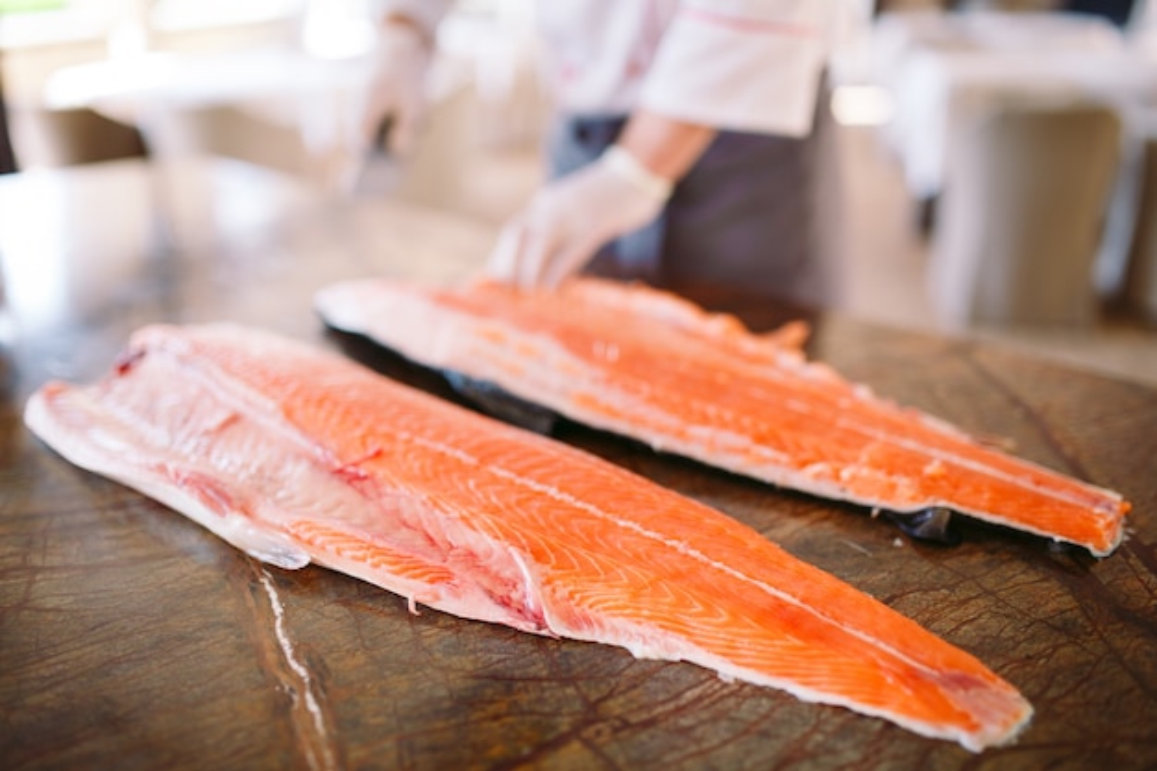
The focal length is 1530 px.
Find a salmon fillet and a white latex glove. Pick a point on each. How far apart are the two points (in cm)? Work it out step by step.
Salmon fillet: at (498, 526), depth ~ 96.8 cm
White latex glove: at (577, 220), depth ~ 124.5 cm
Gap across the image ~ 22.8 cm
Depth gap = 124.5 - 96.8 = 27.7 cm
Distance = sqrt(gap across the image**2 + depth gap**2) = sqrt(22.8**2 + 27.7**2) = 35.9 cm
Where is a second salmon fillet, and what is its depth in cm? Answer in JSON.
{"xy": [716, 396], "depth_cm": 108.8}
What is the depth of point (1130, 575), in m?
0.96
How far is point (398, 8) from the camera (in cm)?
151.7
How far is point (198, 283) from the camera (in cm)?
135.6
